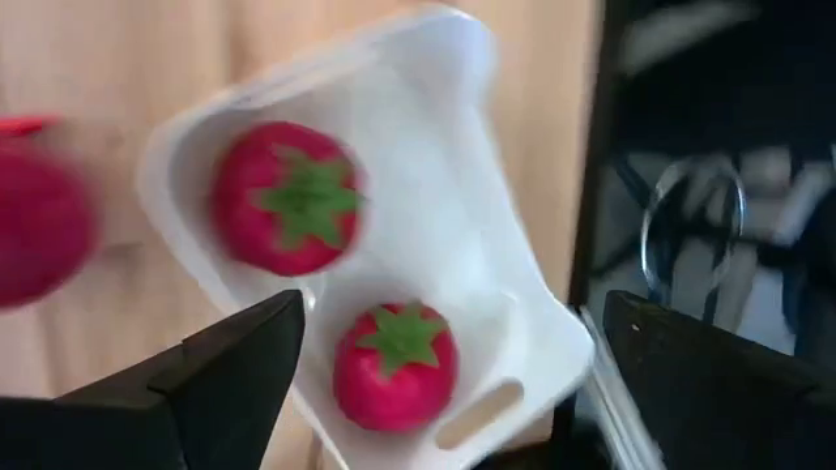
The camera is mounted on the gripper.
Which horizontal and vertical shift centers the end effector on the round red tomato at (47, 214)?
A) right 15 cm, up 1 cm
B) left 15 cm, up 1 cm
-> B
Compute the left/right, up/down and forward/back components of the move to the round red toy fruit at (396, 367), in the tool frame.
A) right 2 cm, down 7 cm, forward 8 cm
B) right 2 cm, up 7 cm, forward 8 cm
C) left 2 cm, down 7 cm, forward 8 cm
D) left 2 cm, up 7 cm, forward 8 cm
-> C
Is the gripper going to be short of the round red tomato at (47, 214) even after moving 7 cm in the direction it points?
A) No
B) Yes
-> A
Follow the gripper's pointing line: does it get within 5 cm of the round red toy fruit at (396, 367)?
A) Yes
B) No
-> B
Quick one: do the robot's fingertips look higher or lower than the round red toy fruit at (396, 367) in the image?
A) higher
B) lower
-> A
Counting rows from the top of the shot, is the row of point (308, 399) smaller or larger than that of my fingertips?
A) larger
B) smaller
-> A
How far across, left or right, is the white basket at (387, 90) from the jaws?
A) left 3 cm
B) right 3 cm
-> A
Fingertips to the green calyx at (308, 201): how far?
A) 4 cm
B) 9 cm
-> B
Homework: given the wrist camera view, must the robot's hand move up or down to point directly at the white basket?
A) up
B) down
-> A
